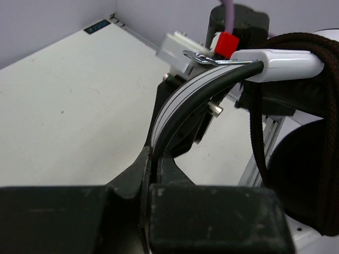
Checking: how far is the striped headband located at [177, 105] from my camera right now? 116 millimetres
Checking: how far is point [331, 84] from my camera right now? 110 millimetres
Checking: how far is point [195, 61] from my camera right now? 186 millimetres
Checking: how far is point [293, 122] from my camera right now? 707 millimetres
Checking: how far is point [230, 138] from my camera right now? 618 millimetres
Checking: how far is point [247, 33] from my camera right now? 225 millimetres
